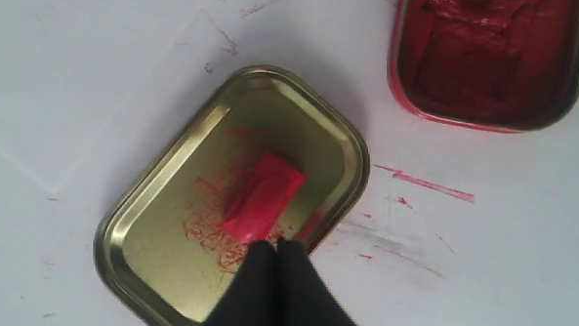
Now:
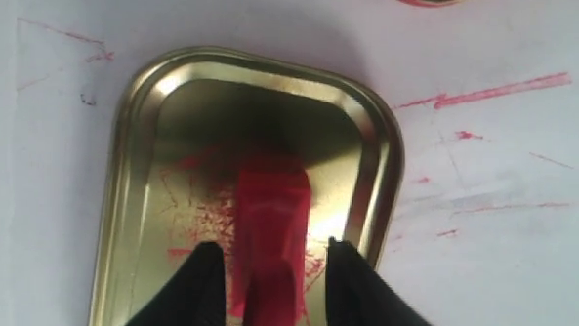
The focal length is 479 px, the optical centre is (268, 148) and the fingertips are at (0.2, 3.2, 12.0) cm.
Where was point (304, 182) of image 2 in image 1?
[299, 174]
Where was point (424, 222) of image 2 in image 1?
[355, 242]
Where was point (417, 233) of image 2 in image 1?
[348, 247]
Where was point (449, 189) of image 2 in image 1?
[379, 229]
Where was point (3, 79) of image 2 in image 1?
[171, 33]
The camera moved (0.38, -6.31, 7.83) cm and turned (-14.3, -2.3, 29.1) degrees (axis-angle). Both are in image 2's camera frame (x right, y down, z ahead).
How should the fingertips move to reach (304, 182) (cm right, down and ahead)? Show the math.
Same point in image 1: (299, 174)
Lens distortion: small
Without the rotation = (299, 174) rotated by (14.3, 2.3, -29.1) degrees = (297, 34)
Disparity in y = 34 - 182 = -148 px
Pixels from centre = 34 - 148 = -114 px
Depth = (focal length * move down - pixels from centre * move ahead) / disparity = (479 * (-6.31) - (-114) * 7.83) / (-148) = (-3022.49 - (-892.62)) / (-148) = -2129.87 / (-148) = 14.4 cm
Right of the camera = (x - centre x) * depth / focal length = (304 - 268) * 14.4 / 479 = 1.1 cm
Down from the camera = (y - centre y) * depth / focal length = (182 - 148) * 14.4 / 479 = 1.0 cm
Offset = (right, down, depth) - fingertips = (1.1, 1.0, 14.4) - (0.2, 3.2, 12.0) = (0.9, -2.2, 2.4) cm
Between the fingers? no
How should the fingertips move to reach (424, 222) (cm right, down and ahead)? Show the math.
Same point in image 1: (355, 242)
Lens distortion: small
Without the rotation = (355, 242) rotated by (14.3, 2.3, -29.1) degrees = (379, 68)
Disparity in y = 68 - 222 = -154 px
Pixels from centre = 68 - 148 = -80 px
Depth = (focal length * move down - pixels from centre * move ahead) / disparity = (479 * (-6.31) - (-80) * 7.83) / (-154) = (-3022.49 - (-626.4)) / (-154) = -2396.09 / (-154) = 15.6 cm
Right of the camera = (x - centre x) * depth / focal length = (424 - 268) * 15.6 / 479 = 5.1 cm
Down from the camera = (y - centre y) * depth / focal length = (222 - 148) * 15.6 / 479 = 2.4 cm
Offset = (right, down, depth) - fingertips = (5.1, 2.4, 15.6) - (0.2, 3.2, 12.0) = (4.9, -0.8, 3.6) cm
Between the fingers? no
